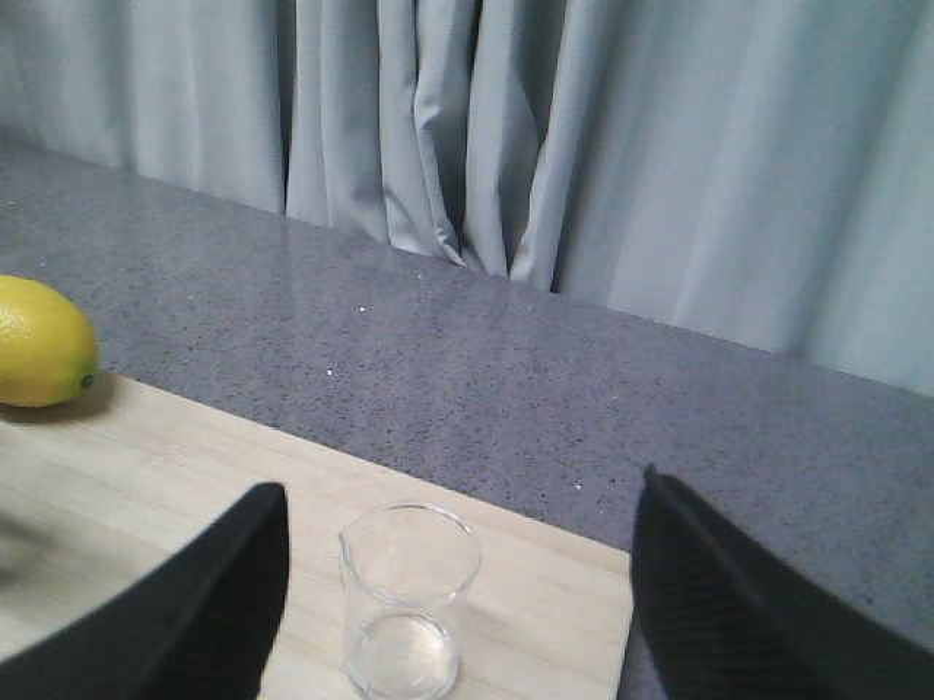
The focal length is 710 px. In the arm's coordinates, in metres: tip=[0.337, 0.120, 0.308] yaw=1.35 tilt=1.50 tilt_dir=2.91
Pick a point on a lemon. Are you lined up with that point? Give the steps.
Lemon: at (47, 334)
Spot straight below the gripper: below the picture
Gap right in the picture ≈ -0.203 m
Gap up in the picture ≈ 0.241 m
Picture right, in the arm's axes = (cos(yaw), sin(yaw)) = (cos(1.35), sin(1.35)) = (0.219, 0.976)
Picture up, in the arm's axes = (-sin(yaw), cos(yaw)) = (-0.976, 0.219)
Move = gap right · picture right + gap up · picture up = -0.203 · (0.219, 0.976) + 0.241 · (-0.976, 0.219) = (-0.280, -0.145) m
Goal = tip + move = (0.337, 0.120) + (-0.280, -0.145) = (0.057, -0.025) m
Distance to move = √((-0.280)² + (-0.145)²) = 0.315 m
Lined up (within 0.02 m)? 0.315 ≥ 0.02, so no
